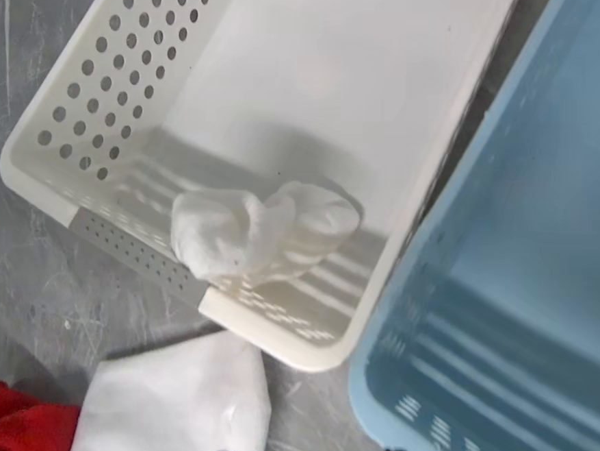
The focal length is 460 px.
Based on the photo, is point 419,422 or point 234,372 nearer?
point 419,422

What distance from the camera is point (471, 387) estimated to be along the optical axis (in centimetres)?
23.2

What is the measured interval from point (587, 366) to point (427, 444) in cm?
11.6

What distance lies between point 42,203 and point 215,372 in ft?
0.393

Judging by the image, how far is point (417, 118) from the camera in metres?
0.275

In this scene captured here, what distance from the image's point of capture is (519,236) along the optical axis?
0.807 ft

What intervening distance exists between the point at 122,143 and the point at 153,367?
0.132m

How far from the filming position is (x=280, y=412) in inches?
9.97

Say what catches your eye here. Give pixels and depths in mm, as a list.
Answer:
- crumpled white sock (263, 234): 199 mm

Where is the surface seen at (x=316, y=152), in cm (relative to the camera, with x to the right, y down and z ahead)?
(1.1, -4.2, 28.5)

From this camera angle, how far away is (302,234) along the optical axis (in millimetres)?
255

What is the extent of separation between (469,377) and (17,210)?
1.044 ft

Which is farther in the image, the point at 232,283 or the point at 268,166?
the point at 268,166

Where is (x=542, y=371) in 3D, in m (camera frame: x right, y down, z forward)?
(0.118, 0.066, 0.227)

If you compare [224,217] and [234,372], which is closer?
[224,217]

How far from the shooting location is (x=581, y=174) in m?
0.247

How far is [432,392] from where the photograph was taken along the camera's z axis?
0.235m

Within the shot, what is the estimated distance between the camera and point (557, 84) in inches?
10.32
